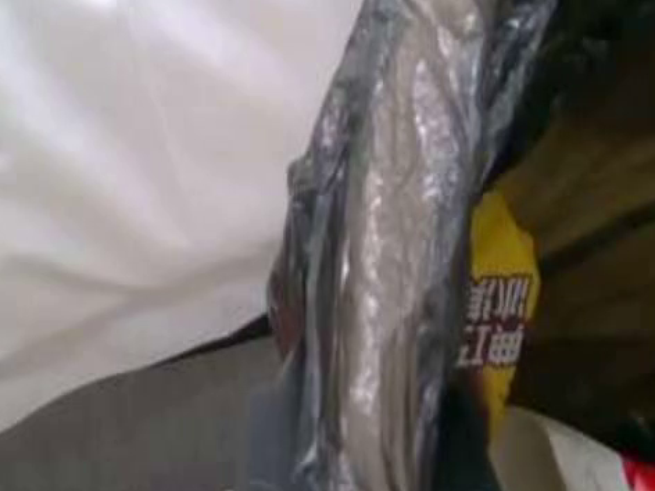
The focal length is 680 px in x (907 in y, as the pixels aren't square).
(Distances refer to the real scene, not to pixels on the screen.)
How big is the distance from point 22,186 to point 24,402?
0.12 m

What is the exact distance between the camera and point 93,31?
0.869 feet

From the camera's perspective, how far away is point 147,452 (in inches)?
22.35

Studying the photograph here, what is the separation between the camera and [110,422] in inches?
21.61

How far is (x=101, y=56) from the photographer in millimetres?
270

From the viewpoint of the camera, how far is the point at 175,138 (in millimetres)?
295

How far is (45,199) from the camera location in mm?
291

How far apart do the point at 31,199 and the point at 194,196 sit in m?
0.07

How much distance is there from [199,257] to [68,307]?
0.220ft

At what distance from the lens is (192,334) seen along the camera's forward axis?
38.2 centimetres

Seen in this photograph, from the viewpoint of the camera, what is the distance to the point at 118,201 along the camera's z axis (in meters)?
0.30

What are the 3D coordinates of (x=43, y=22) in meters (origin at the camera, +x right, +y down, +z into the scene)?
(-0.108, -0.063, 0.260)

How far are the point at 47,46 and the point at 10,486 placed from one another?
41.7 centimetres

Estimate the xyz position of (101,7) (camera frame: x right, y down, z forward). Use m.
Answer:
(-0.086, -0.068, 0.262)

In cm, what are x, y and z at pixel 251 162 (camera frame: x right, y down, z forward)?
(-3.5, -2.8, 31.2)

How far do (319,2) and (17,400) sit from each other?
0.23 meters

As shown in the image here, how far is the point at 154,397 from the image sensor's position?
53.1cm
